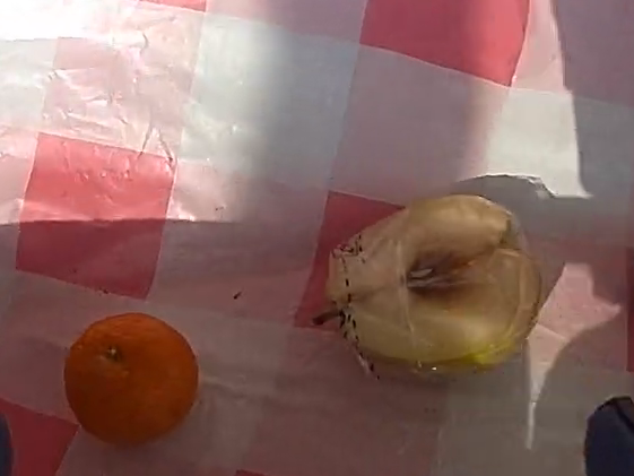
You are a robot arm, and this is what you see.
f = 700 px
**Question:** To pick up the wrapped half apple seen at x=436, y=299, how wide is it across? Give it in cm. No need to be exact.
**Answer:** 6 cm

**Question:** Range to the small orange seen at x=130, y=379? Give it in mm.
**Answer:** 196 mm

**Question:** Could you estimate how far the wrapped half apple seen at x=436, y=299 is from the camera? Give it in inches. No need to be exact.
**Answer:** 8 in

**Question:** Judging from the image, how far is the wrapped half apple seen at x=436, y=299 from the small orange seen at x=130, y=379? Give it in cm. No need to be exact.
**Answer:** 9 cm

